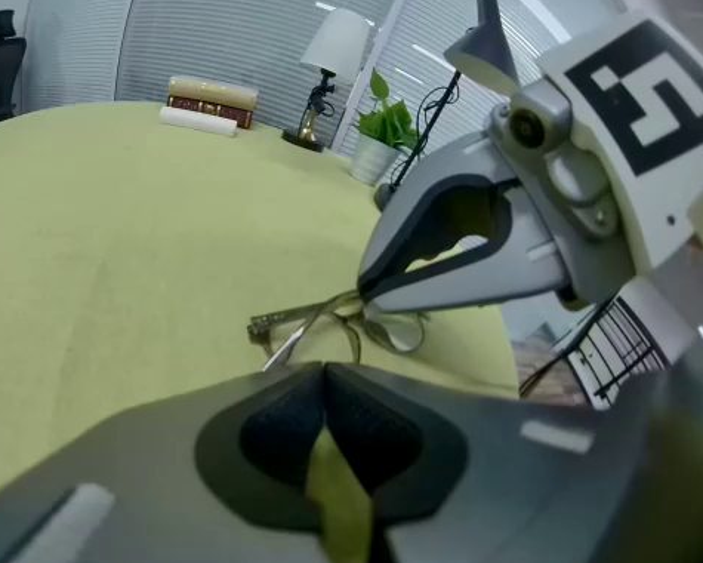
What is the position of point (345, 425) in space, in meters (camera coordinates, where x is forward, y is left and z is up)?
(0.090, 0.001, -0.062)

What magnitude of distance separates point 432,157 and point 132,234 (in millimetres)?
212

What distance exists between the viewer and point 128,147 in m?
0.174

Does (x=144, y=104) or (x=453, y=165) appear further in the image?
(x=144, y=104)

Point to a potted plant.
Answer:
(389, 123)

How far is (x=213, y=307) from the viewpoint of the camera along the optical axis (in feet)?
0.382

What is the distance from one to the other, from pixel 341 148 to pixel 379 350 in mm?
827

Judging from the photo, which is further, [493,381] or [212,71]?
[212,71]

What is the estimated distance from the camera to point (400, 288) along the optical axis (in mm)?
124

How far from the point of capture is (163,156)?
0.197 metres

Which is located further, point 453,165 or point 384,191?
point 384,191

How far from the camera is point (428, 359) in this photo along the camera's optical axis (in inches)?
6.73

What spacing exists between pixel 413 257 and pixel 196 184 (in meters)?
0.229

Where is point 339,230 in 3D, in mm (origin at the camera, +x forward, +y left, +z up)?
(254, 13, 59)

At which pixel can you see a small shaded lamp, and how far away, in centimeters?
(335,48), 35.7 centimeters

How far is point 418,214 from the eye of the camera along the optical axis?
12.2 centimetres

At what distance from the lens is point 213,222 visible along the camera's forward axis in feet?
0.537

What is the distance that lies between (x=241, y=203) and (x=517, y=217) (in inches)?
8.95

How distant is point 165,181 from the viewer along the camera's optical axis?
16.7 centimetres

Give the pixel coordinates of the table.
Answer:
[45,260]
